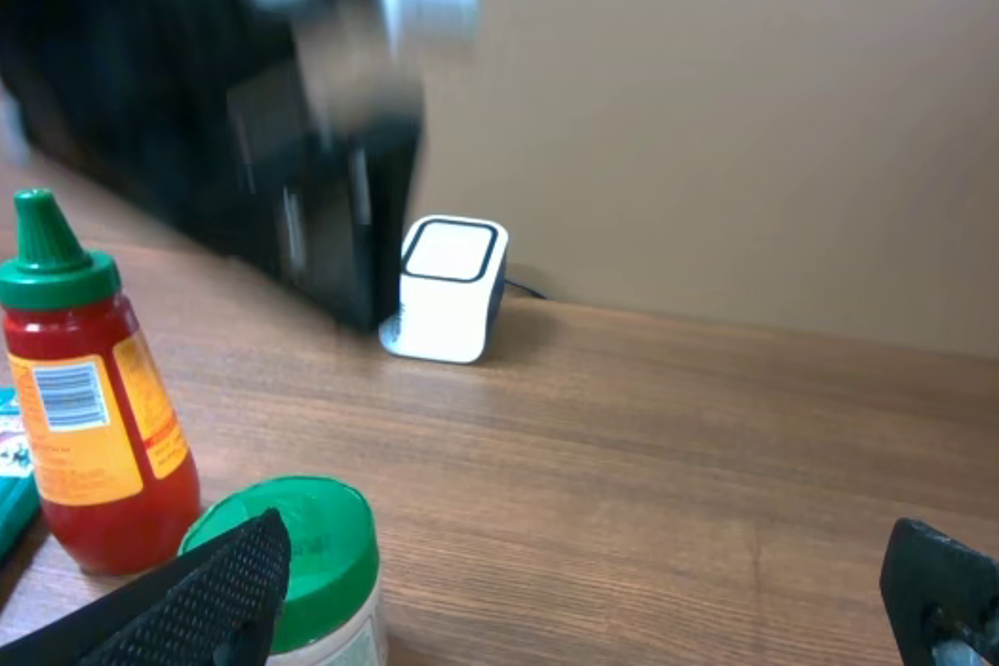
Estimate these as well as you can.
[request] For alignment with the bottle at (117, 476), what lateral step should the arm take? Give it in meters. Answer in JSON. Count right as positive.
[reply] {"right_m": -0.210}
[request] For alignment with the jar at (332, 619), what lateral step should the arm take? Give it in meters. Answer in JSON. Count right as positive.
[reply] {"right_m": -0.085}
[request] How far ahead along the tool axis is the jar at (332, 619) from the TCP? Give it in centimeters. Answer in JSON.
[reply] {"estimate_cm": 7.1}
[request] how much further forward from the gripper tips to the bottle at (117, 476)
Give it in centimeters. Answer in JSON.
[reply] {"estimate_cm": 14.6}
